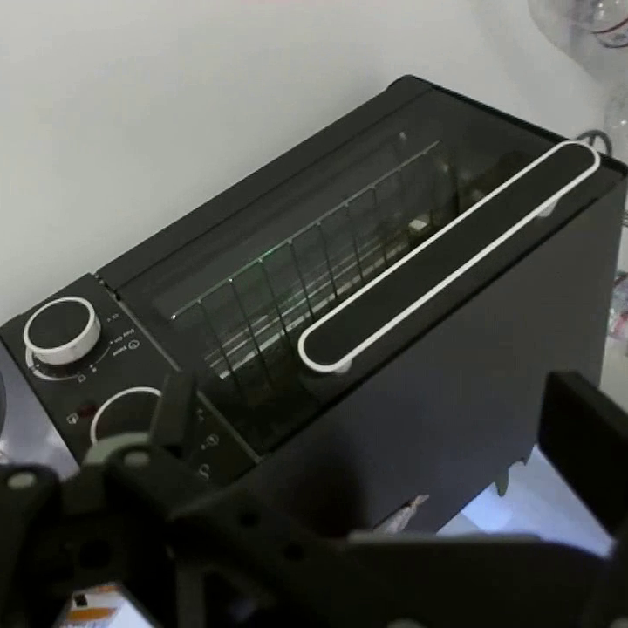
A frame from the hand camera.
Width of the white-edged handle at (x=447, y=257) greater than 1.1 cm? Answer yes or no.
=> Yes
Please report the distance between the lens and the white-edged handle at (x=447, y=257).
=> 0.34 m
